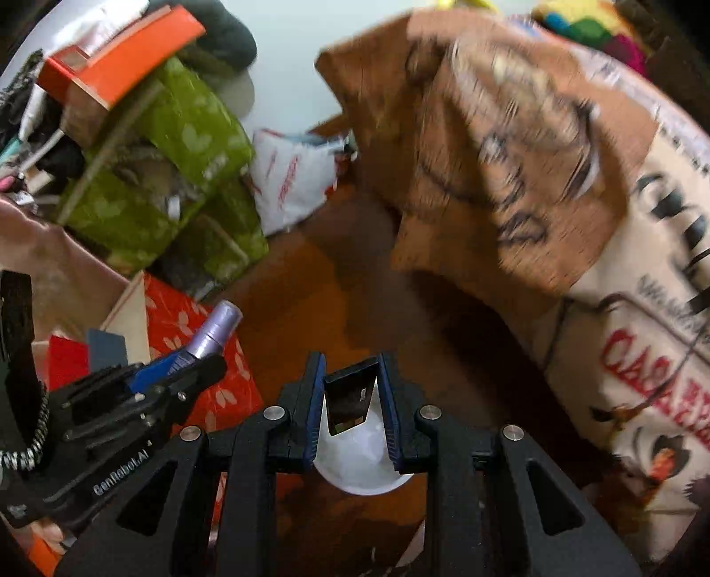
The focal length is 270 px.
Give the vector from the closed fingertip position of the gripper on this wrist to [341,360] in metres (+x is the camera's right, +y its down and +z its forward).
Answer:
(-0.014, 0.116, 0.486)

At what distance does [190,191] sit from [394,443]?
599mm

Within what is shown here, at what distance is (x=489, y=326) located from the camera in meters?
0.53

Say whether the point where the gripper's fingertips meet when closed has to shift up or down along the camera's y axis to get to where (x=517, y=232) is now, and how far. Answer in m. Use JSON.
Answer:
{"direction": "up", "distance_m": 0.086}

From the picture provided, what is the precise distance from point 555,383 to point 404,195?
0.962ft

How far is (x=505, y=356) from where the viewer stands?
1.616ft

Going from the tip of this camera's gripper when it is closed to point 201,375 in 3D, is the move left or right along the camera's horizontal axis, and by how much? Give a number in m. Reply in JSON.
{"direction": "left", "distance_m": 0.083}

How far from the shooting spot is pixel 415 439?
0.07 m

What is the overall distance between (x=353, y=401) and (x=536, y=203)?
19.8 cm

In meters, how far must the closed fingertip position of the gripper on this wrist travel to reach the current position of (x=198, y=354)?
0.09

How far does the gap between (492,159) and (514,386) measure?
473mm

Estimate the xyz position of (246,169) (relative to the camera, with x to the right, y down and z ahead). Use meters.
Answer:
(-0.304, -0.375, 0.726)

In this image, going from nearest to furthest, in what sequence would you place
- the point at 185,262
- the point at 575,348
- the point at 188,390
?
the point at 188,390
the point at 575,348
the point at 185,262

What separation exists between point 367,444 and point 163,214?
64.7 cm

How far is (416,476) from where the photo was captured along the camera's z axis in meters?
0.46

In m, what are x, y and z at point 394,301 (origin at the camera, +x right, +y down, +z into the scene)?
(0.111, 0.018, 0.629)

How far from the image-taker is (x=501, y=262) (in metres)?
0.20

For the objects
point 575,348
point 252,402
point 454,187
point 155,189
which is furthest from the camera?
point 252,402

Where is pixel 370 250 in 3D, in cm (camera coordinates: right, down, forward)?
(6.1, -11.4, 70.6)

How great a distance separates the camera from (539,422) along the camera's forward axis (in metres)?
0.41

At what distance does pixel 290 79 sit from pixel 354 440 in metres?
1.11

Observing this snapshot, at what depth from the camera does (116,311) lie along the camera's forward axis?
486 millimetres

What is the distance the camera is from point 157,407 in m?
0.10

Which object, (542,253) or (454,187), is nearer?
(542,253)

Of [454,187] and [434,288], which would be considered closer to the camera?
[454,187]

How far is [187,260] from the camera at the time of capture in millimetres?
704
